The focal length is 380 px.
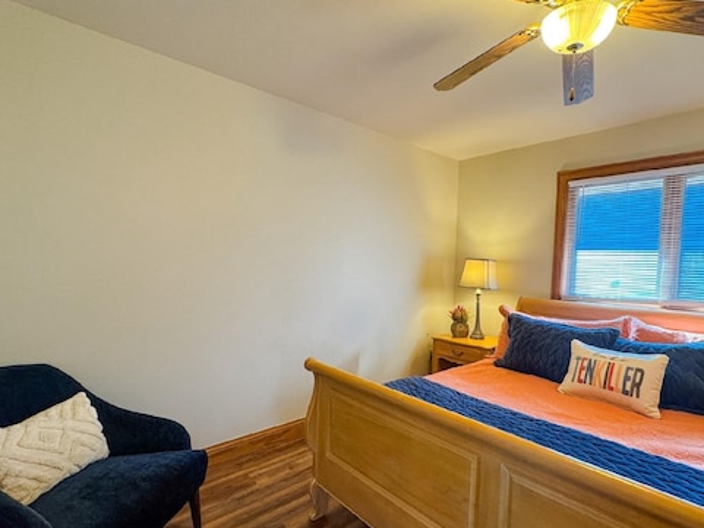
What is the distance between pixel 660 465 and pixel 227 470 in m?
2.29

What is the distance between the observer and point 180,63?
7.90 ft

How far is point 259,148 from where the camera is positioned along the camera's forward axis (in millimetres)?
2688

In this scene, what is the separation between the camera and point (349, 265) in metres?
3.15

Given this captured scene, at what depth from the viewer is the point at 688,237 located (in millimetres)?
2442

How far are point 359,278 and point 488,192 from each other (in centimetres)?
157

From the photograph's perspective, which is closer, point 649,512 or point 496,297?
point 649,512

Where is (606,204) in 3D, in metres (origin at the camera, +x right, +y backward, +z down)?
(2.03, -2.87, -0.47)

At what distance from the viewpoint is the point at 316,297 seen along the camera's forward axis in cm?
298

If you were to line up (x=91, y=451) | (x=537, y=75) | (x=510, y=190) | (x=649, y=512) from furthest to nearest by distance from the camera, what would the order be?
(x=510, y=190), (x=537, y=75), (x=91, y=451), (x=649, y=512)

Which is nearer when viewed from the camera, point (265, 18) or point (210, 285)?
point (265, 18)

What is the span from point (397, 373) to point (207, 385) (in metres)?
1.72

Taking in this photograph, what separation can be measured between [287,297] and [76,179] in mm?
1330

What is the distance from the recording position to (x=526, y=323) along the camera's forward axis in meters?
2.36

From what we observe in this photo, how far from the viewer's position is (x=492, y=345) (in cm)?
309

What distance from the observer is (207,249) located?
2.50m

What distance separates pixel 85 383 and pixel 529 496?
2.18 m

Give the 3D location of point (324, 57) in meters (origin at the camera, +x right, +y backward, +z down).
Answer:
(-0.13, -2.20, -1.12)

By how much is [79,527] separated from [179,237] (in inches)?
58.3

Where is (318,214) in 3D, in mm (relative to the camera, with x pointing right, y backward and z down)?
(-229, -2956, -364)

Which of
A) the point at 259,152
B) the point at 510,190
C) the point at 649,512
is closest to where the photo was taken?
the point at 649,512

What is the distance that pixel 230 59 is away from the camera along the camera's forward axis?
232 centimetres
